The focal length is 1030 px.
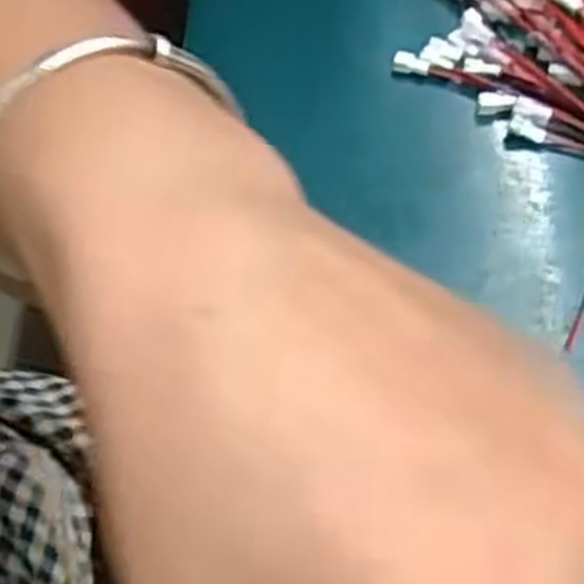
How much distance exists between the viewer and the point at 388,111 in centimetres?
37.4

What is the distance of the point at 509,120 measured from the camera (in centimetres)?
35.7

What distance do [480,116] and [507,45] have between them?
3.1 cm

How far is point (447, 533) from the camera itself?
14.5 cm

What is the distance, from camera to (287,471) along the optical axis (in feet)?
0.489

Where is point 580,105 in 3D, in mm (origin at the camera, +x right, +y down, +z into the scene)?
(102, -66, 357)

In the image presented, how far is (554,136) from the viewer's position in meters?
0.354

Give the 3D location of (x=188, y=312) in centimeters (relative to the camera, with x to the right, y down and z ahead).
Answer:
(-1.6, 0.3, 15.9)

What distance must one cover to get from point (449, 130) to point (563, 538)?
23.4cm

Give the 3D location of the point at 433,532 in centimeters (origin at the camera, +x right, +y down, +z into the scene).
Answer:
(2.0, 3.3, 14.5)

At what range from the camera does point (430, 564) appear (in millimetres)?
143

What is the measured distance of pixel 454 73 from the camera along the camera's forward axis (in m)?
0.370

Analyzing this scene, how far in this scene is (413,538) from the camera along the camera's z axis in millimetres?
144

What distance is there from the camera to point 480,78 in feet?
1.206
